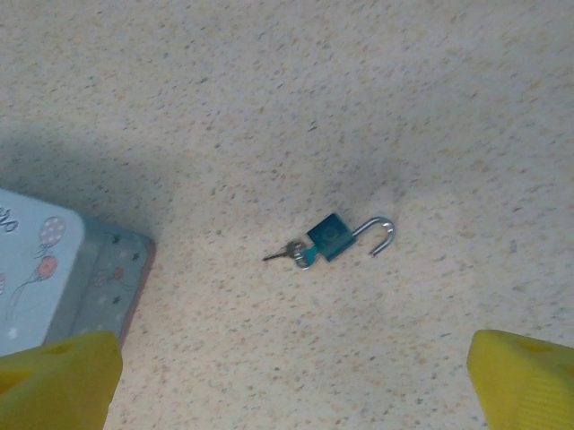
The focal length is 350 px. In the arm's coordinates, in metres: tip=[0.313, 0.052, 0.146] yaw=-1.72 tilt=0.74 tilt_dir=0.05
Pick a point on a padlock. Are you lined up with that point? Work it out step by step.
Padlock: at (331, 236)
Where the gripper would land if it went straight down: (332, 327)
Error right in the picture ≈ 0.003 m
Error up in the picture ≈ 0.057 m
Picture right, in the arm's axes = (cos(yaw), sin(yaw)) = (cos(-1.72), sin(-1.72)) = (-0.149, -0.989)
Picture up, in the arm's axes = (-sin(yaw), cos(yaw)) = (0.989, -0.149)
Move = error right × picture right + error up × picture up = 0.003 × (-0.149, -0.989) + 0.057 × (0.989, -0.149) = (0.056, -0.011) m
New position = tip + move = (0.313, 0.052) + (0.056, -0.011) = (0.369, 0.041) m
Distance to move = √(0.056² + (-0.011)²) = 0.057 m
Lined up (within 0.02 m)? 0.057 ≥ 0.02, so no
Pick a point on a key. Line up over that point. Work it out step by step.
Key: at (289, 253)
Where the gripper would land if it went straight down: (332, 327)
Error right in the picture ≈ -0.028 m
Error up in the picture ≈ 0.048 m
Picture right, in the arm's axes = (cos(yaw), sin(yaw)) = (cos(-1.72), sin(-1.72)) = (-0.149, -0.989)
Picture up, in the arm's axes = (-sin(yaw), cos(yaw)) = (0.989, -0.149)
Move = error right × picture right + error up × picture up = -0.028 × (-0.149, -0.989) + 0.048 × (0.989, -0.149) = (0.052, 0.021) m
New position = tip + move = (0.313, 0.052) + (0.052, 0.021) = (0.365, 0.073) m
Distance to move = √(0.052² + 0.021²) = 0.056 m
Lined up already (within 0.02 m)? 0.056 ≥ 0.02, so no
